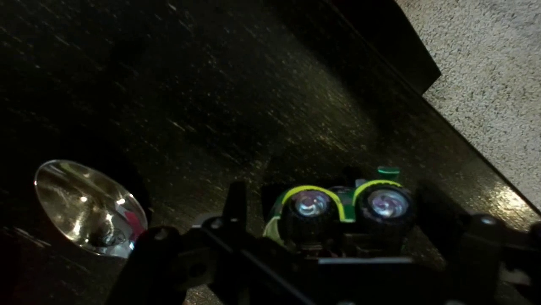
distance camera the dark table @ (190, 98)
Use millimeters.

182 millimeters

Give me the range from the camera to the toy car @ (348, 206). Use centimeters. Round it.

16 centimeters

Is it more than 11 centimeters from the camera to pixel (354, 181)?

yep

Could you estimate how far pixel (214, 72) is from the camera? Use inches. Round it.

7 inches

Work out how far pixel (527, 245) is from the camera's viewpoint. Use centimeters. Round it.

11 centimeters

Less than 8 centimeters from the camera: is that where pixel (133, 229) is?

nope

